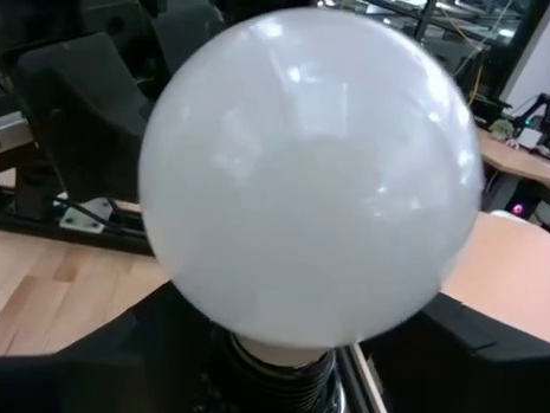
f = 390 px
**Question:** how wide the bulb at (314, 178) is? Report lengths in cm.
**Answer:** Approx. 5.8 cm.

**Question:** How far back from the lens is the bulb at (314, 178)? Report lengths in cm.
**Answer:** Approx. 6.0 cm.

